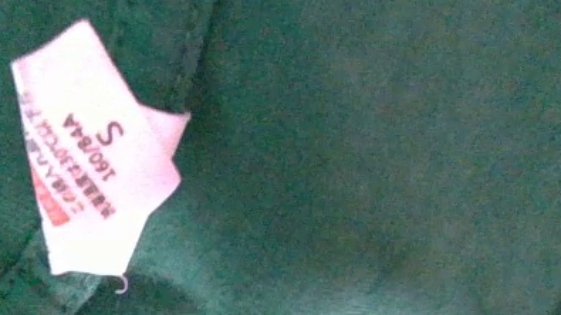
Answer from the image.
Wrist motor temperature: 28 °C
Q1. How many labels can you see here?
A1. One.

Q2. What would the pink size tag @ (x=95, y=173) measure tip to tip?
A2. Approximately 3.0 cm.

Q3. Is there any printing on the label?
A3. Yes, there is.

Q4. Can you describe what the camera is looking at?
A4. A close-up of dark green fabric fills the view, with a seam running near the upper left. On the left is a crumpled pale label with dark printing and a reddish patch, and a small pale loop of thread pokes out at its lower edge.

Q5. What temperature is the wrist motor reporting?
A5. 28 °C.

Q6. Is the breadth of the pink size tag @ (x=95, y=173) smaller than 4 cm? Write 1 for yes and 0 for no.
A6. 1

